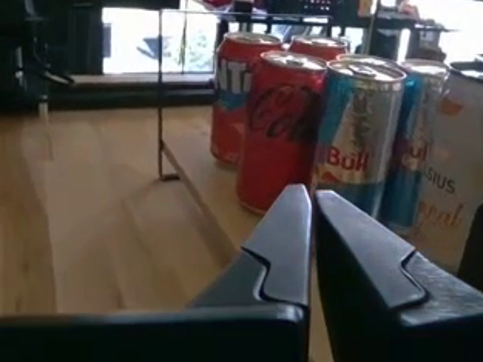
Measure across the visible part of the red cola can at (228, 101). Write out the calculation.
Real size ≈ 11.7 cm
Opposite edges: (211, 146), (254, 34)
Apparent size = √((254 − 211)² + (146 − 34)²) = 120 px
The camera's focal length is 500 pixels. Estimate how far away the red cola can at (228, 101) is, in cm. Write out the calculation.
Distance = focal length × real size ÷ apparent size = 500 × 11.7 ÷ 120 = 48.8 cm
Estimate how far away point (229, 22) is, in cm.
273.9
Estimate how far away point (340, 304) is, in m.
0.08
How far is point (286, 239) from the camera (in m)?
0.08
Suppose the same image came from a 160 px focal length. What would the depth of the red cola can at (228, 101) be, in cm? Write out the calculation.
Distance = focal length × real size ÷ apparent size = 160 × 11.7 ÷ 120 = 15.6 cm
